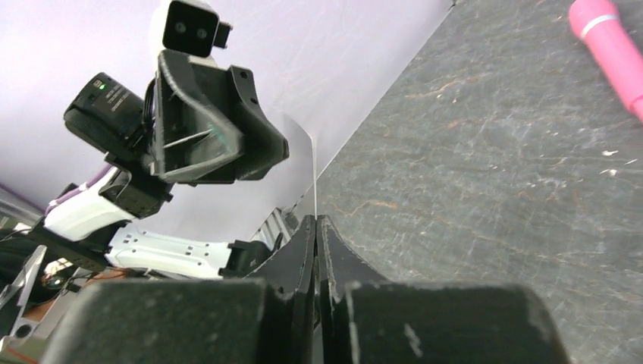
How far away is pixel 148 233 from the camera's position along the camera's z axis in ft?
1.780

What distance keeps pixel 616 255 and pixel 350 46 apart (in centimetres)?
67.6

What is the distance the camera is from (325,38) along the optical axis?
0.776m

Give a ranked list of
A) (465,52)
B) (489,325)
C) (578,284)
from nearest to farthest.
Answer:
(489,325), (578,284), (465,52)

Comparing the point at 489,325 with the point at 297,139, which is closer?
the point at 489,325

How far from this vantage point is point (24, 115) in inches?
24.98

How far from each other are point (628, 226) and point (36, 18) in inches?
36.00

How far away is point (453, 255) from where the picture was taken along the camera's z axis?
1.356 ft

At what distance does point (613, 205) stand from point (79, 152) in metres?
0.879

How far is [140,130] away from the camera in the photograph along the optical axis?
312 mm

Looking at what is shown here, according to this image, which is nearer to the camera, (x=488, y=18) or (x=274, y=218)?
(x=488, y=18)

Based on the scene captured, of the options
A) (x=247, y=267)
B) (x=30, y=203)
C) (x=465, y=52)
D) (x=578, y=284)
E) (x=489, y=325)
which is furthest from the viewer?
(x=30, y=203)

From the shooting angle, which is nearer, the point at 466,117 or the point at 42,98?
the point at 466,117

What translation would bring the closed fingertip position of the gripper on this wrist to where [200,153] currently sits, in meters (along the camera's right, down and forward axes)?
(-0.080, -0.037, 0.073)

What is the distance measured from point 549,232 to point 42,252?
2.757 ft

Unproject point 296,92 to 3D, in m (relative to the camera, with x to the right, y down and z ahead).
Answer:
(-0.058, -0.221, 0.799)

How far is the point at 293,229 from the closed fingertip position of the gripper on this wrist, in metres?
0.625

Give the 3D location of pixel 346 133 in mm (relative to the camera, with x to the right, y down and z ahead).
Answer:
(68, -125, 826)

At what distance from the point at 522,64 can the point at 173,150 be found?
52.3cm

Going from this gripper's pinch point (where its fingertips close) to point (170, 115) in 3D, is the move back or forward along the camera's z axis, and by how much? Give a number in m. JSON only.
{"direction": "forward", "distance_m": 0.087}

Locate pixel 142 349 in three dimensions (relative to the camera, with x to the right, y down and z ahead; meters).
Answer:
(-0.016, 0.015, 0.030)

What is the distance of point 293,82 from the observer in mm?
788

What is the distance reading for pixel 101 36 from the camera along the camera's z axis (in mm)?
630

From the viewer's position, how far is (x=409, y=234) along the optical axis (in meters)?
0.486

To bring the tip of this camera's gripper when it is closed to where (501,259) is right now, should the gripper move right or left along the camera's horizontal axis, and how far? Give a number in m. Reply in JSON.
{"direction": "right", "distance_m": 0.205}

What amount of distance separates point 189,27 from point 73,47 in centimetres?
51.6

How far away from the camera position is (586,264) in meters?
0.305
